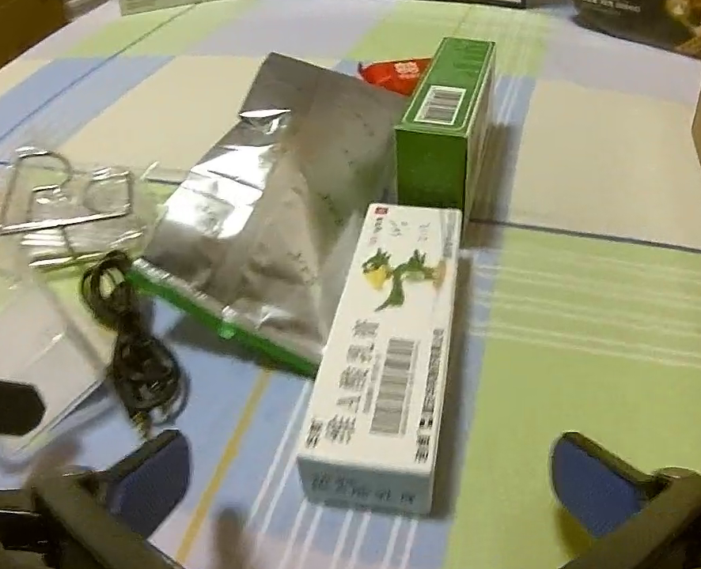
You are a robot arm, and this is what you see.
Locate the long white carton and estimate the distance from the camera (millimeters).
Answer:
column 388, row 351, 186mm
